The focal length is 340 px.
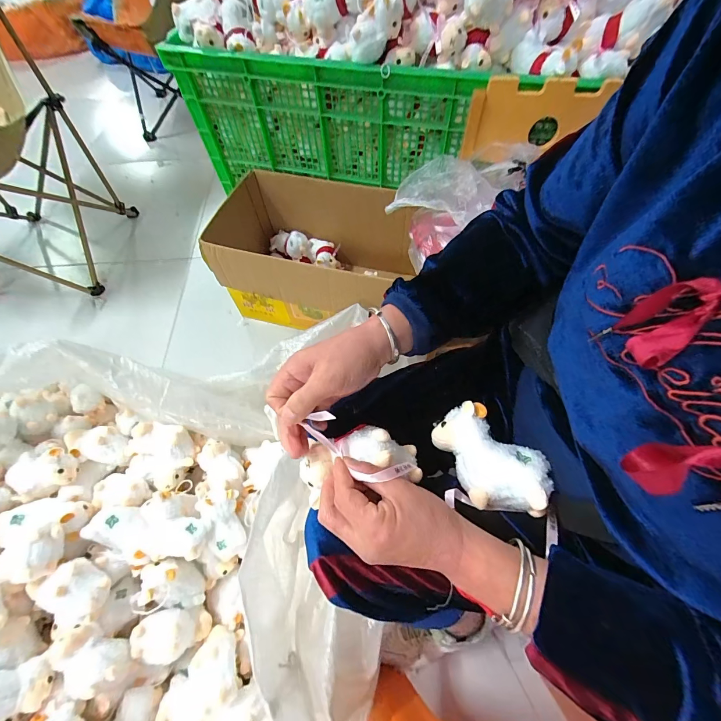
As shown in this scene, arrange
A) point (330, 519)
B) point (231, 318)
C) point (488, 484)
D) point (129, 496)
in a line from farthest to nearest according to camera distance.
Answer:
point (231, 318) > point (129, 496) > point (488, 484) > point (330, 519)

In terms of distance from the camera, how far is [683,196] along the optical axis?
0.193 meters

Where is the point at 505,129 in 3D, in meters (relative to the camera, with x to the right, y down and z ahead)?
(0.267, -0.425, 0.617)

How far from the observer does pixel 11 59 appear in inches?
46.60

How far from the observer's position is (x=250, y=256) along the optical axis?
0.756m

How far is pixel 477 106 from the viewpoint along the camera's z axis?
0.597 metres

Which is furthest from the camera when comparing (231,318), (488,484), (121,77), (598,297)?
(121,77)

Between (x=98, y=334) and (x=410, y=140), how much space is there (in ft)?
3.464

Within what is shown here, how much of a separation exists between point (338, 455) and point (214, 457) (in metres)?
0.429

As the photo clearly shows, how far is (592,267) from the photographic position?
27.1 cm

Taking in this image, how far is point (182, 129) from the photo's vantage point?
4.749 feet

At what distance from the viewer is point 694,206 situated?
18.9cm

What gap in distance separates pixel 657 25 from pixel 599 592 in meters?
0.827

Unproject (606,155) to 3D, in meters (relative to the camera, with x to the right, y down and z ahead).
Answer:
(0.185, -0.154, 0.252)

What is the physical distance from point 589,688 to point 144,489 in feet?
2.286

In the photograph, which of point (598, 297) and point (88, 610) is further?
point (88, 610)

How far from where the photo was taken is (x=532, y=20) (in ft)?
1.935

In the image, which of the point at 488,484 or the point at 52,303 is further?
the point at 52,303

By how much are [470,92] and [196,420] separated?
81.3 cm

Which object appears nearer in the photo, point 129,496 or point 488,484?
point 488,484

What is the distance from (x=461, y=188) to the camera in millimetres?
588

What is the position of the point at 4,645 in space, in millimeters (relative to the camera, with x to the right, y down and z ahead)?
(-529, 423, 500)

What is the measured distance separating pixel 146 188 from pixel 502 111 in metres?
1.255
